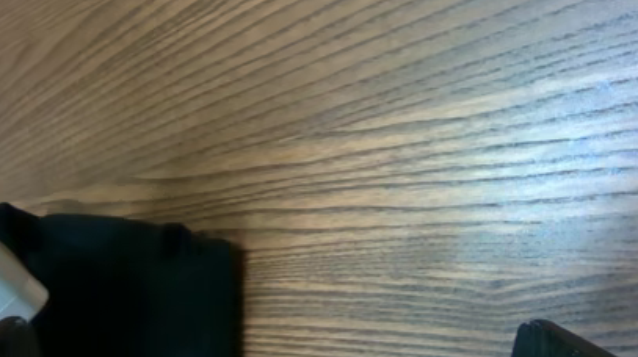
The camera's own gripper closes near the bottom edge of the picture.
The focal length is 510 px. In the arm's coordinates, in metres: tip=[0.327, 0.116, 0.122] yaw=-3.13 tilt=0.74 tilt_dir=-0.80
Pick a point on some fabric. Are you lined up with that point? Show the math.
Fabric: pixel (138, 320)
Going straight down, the gripper lands at: (447, 268)
Error right in the picture ≈ -0.145 m
Error up in the picture ≈ -0.034 m
Picture right, in the arm's axes = (cos(yaw), sin(yaw)) = (cos(-3.13), sin(-3.13)) = (-1.000, -0.012)
Picture up, in the arm's axes = (-sin(yaw), cos(yaw)) = (0.012, -1.000)
Move = error right × picture right + error up × picture up = -0.145 × (-1.000, -0.012) + (-0.034) × (0.012, -1.000) = (0.145, 0.036) m
Goal = tip + move = (0.327, 0.116) + (0.145, 0.036) = (0.472, 0.152) m
Distance to move = √(0.145² + 0.036²) = 0.149 m
Lined up (within 0.02 m)? 0.149 ≥ 0.02, so no
